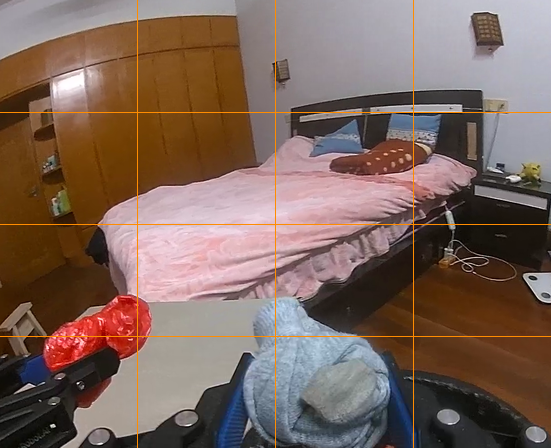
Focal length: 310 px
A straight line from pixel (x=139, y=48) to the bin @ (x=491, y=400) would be 12.8 ft long.
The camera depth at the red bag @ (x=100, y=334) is 0.5 ft.
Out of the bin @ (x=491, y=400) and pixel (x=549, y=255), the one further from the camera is pixel (x=549, y=255).
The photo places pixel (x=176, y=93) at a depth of 10.7 ft.
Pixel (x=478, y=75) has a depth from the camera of 5.2 ft.
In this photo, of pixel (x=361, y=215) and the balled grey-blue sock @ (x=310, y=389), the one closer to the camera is the balled grey-blue sock @ (x=310, y=389).
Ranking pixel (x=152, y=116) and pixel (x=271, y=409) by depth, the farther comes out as pixel (x=152, y=116).
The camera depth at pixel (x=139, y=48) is 9.4 ft.
